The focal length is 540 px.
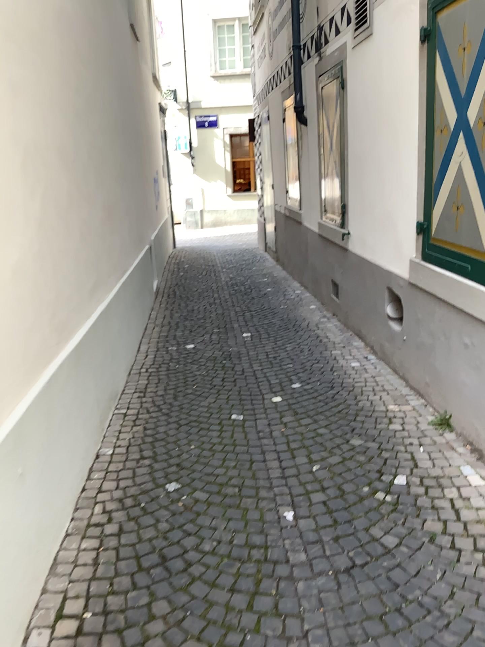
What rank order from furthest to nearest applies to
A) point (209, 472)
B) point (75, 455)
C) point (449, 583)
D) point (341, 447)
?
point (341, 447), point (209, 472), point (75, 455), point (449, 583)

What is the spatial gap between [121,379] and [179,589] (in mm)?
2193

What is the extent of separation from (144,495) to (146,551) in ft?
1.38

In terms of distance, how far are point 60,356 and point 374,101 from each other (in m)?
3.07

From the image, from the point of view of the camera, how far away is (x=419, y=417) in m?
3.33

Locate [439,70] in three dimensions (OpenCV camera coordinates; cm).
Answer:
(107, -132, 291)

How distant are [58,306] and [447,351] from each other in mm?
2206

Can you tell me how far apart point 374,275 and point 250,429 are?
1.88 metres

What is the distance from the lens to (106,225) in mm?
3895

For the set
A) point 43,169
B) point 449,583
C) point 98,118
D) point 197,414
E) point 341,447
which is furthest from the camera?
point 98,118

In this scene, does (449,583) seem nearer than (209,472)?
Yes

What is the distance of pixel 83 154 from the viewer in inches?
129

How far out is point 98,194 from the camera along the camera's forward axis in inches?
145

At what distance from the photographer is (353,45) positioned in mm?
4492

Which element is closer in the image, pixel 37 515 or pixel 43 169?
pixel 37 515

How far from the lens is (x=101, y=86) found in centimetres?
407

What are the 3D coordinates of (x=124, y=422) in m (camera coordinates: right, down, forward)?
(-0.76, 0.68, 3.47)

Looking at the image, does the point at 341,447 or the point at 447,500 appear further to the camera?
the point at 341,447

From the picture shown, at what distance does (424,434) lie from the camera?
311 centimetres

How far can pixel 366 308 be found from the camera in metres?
4.82

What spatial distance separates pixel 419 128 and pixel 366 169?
1154mm

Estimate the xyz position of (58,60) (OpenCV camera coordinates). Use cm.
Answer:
(-95, -132, 279)

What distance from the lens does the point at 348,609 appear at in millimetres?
1959
